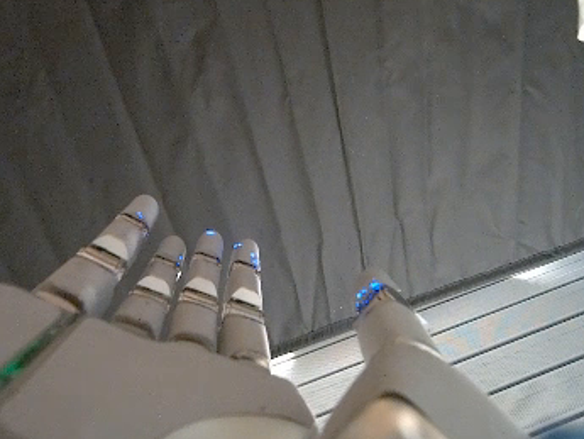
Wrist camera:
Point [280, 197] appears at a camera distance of 778 mm.
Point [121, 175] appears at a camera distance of 686 mm.
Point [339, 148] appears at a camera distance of 788 mm.
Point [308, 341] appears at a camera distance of 874 mm.
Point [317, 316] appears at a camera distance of 866 mm.
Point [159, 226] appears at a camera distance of 725 mm.
